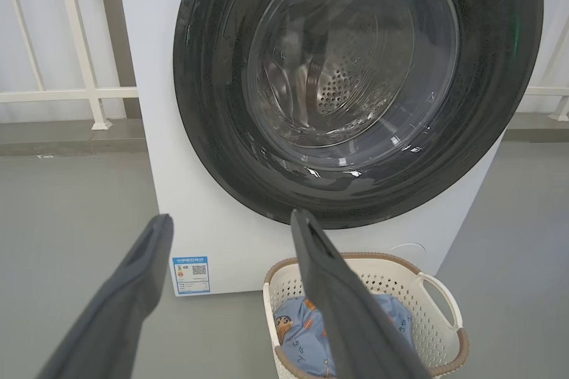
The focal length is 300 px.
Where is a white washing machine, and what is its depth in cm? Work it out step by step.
Location: (332, 66)
Opposite edges: (144, 124), (506, 124)
Span in the image = 506 - 144 = 362 px
Actual span ~ 51.1 cm
Depth = focal length * actual span / span in the image = 300 * 51.1 / 362 = 42.3 cm
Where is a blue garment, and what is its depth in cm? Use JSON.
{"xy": [299, 325], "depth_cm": 48.9}
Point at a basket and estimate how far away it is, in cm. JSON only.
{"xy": [389, 275], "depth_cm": 55.2}
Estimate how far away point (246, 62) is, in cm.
40.0
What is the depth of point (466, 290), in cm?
63.0
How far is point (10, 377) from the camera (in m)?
0.481
